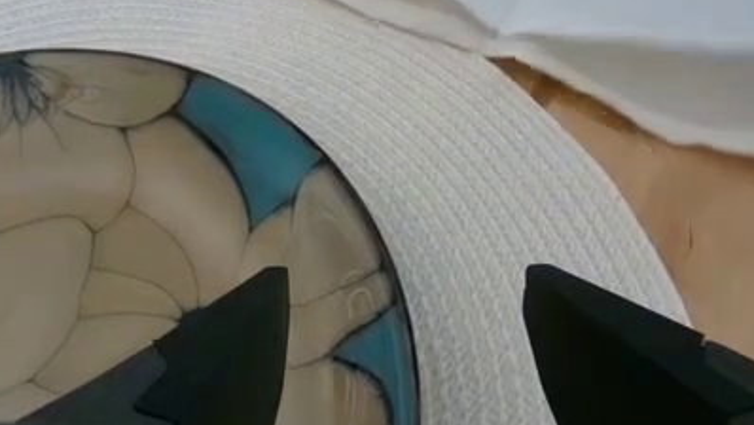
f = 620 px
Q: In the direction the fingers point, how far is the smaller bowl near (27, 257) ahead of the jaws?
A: In the pointing direction, the distance still to close between the jaws and the smaller bowl near (27, 257) is 6.0 cm.
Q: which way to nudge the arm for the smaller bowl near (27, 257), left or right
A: Relative to my fingers, the smaller bowl near (27, 257) is on my left.
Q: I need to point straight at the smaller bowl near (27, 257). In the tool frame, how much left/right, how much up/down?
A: In the tool frame, pointing the fingers straight at the smaller bowl near (27, 257) calls for a shift of 10.3 cm to the left and 2.3 cm down.
